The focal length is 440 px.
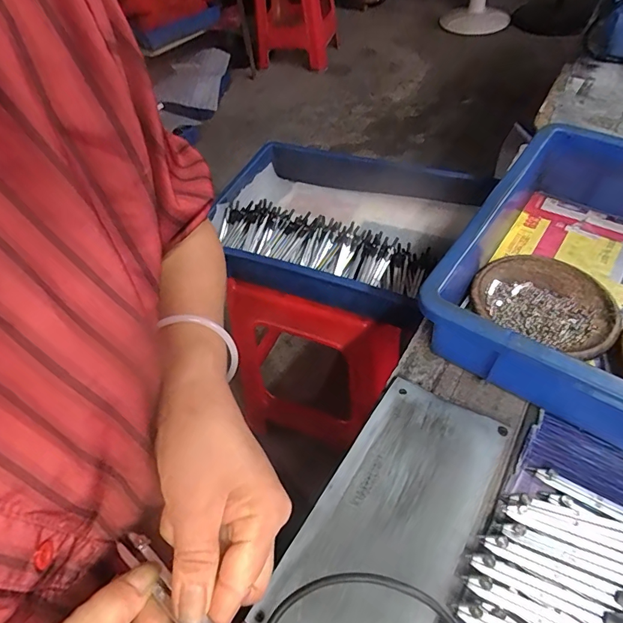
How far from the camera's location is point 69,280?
0.658ft

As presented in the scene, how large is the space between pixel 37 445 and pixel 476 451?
277 mm

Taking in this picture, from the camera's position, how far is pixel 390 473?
31.2cm

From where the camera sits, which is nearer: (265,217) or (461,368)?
(461,368)

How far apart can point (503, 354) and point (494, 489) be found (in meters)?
0.10

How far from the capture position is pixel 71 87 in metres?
0.20

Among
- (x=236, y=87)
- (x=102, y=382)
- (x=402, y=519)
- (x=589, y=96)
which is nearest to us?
(x=102, y=382)

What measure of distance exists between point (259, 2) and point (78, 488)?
81.25 inches

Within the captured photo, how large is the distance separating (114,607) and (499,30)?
92.48 inches

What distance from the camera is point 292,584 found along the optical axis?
0.892ft

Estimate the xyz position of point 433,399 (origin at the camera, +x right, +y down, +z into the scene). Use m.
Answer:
(0.097, 0.070, 0.346)

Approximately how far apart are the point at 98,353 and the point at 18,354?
0.03m

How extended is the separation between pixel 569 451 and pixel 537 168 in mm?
327

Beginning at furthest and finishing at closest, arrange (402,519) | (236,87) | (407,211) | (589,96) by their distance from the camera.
1. (236,87)
2. (407,211)
3. (589,96)
4. (402,519)

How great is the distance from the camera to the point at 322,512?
0.30 m

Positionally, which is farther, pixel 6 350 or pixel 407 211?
pixel 407 211

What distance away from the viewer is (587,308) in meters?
0.37

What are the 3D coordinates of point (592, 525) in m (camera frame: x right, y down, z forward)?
(0.180, 0.137, 0.280)

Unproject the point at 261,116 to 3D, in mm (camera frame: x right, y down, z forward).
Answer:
(-220, -855, 1920)

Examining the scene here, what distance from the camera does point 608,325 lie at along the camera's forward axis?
0.36 meters

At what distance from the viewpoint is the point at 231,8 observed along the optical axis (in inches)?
70.42

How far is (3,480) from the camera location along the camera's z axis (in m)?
0.20

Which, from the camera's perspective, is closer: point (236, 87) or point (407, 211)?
point (407, 211)
